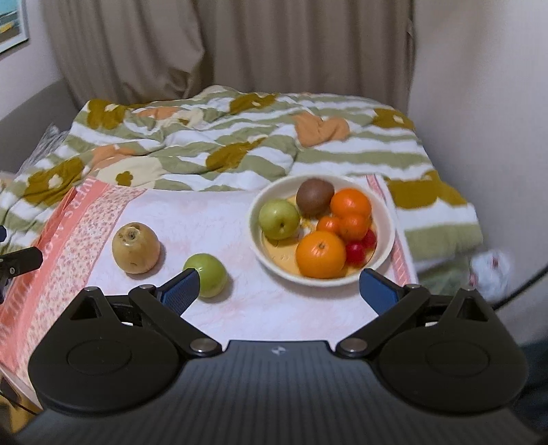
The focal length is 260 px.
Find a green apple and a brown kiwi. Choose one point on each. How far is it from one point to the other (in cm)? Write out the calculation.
Green apple: pixel (214, 277), depth ~ 27.3 cm
Brown kiwi: pixel (314, 193), depth ~ 35.9 cm
Offset across the image ~ 15.8 cm
Depth offset = 35.9 - 27.3 = 8.6 cm
Total distance = sqrt(offset across the image**2 + depth offset**2) = sqrt(15.8**2 + 8.6**2) = 18.0 cm
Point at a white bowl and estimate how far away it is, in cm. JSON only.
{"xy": [286, 187], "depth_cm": 39.5}
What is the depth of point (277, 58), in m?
1.214
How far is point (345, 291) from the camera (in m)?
0.291
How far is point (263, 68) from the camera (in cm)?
127.1
